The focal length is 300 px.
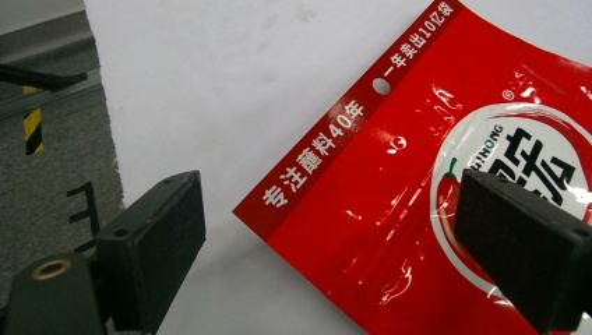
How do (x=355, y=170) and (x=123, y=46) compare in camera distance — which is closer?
(x=355, y=170)

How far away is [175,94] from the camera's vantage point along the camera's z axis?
15.6cm

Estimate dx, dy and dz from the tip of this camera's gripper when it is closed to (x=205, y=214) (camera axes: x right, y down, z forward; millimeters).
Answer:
(-46, 11, 9)

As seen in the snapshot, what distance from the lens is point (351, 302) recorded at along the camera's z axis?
96 millimetres

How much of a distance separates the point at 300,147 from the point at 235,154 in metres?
0.04

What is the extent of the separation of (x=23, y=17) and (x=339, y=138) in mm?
1454

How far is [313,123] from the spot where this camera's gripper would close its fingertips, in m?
0.04

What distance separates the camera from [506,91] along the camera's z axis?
0.14 metres

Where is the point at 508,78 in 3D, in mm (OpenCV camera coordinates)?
(99, -41, 139)

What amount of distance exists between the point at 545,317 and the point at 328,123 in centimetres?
8.0

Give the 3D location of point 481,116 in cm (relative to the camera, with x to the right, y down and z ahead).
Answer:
(8.0, -2.2, 13.0)

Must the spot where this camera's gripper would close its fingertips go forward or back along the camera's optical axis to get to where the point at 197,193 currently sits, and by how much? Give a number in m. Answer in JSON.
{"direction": "back", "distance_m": 0.025}

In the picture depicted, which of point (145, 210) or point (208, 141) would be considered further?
point (208, 141)

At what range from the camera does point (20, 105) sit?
101.5 cm

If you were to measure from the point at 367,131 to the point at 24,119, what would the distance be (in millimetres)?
1269

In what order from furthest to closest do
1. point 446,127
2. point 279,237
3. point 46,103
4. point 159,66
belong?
point 46,103
point 159,66
point 446,127
point 279,237

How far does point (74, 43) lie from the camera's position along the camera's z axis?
115.3cm

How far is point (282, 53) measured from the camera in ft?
0.55

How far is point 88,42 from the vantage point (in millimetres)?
1151

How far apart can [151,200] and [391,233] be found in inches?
3.02

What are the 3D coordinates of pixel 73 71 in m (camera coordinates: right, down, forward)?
(-0.804, -0.345, 1.083)

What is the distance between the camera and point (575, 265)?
58 mm

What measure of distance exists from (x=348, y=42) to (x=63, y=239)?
0.92 m

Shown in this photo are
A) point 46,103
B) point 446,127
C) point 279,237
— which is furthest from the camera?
point 46,103

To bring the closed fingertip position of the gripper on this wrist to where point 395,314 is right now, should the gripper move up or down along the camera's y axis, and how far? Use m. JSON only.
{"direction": "down", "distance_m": 0.040}

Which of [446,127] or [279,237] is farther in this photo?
[446,127]

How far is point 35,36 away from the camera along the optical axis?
3.642 ft
